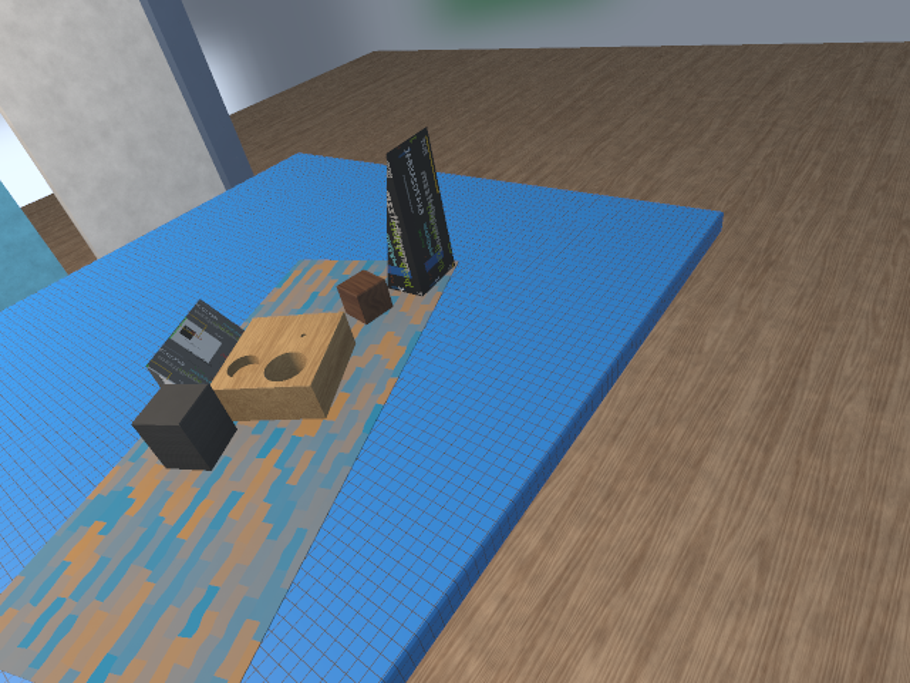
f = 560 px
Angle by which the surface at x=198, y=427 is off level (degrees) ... 90
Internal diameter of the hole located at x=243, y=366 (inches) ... 1.3
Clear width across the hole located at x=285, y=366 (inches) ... 1.6
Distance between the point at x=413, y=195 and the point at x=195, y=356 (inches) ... 11.3
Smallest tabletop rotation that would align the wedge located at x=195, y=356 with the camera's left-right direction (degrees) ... 82
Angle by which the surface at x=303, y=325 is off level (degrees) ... 0
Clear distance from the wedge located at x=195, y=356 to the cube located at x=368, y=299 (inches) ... 4.5
